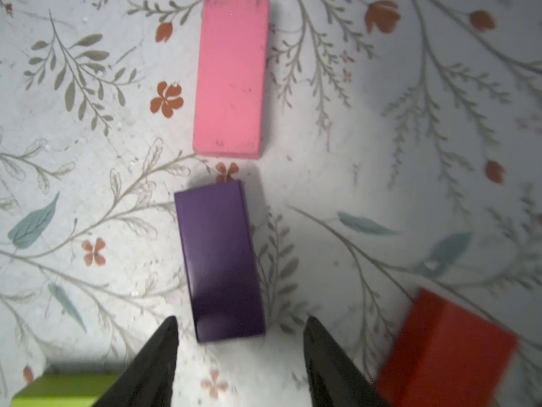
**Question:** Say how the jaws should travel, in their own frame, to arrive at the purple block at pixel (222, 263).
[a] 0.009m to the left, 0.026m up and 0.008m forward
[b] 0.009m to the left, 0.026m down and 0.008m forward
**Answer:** a

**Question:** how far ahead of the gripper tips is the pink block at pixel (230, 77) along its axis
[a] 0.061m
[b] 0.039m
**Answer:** b

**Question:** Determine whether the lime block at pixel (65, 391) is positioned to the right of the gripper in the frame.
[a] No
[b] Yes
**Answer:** a

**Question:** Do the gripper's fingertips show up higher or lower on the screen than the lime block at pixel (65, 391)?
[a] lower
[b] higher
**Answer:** b

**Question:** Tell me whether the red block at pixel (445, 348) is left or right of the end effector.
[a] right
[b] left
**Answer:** a

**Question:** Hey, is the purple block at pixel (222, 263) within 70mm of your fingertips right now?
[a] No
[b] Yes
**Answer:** b

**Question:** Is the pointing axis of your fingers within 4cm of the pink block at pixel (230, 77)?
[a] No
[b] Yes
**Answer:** a

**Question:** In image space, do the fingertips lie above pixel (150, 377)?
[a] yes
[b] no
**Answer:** a

